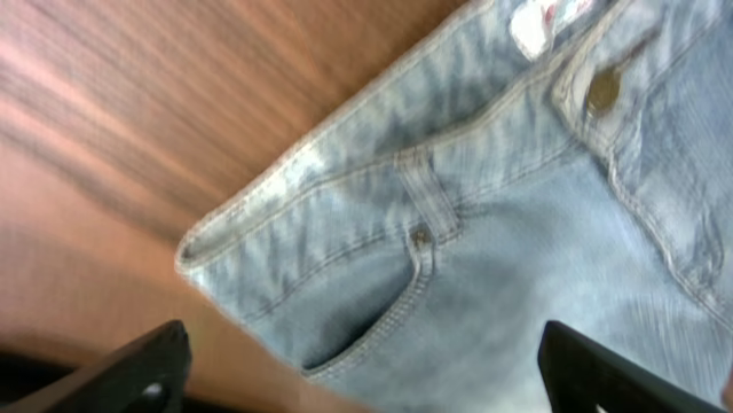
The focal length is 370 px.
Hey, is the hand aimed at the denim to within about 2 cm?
no
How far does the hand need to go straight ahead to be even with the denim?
about 8.4 cm
